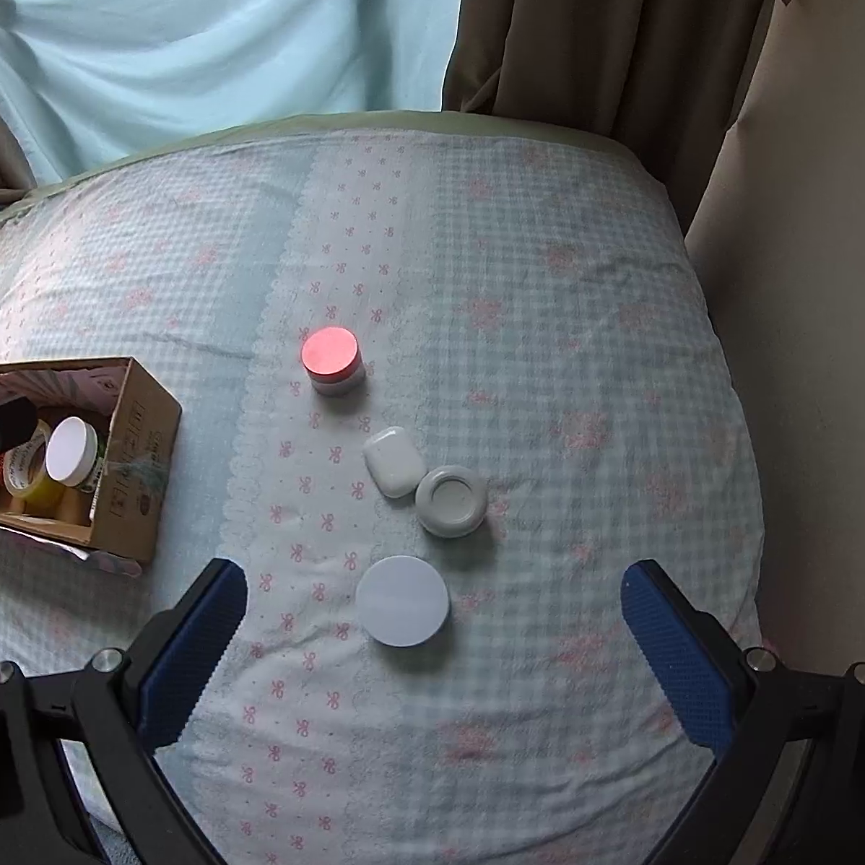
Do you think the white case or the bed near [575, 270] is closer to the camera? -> white case
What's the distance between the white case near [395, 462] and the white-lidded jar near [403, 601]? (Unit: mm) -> 116
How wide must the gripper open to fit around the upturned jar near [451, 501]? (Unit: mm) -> 55
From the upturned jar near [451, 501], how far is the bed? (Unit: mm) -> 306
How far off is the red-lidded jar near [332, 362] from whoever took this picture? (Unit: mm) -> 380
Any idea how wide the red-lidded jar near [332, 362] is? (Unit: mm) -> 53
